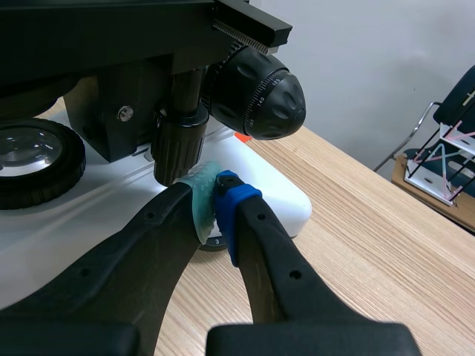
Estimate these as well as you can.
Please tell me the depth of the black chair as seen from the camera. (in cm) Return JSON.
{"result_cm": 86.2}
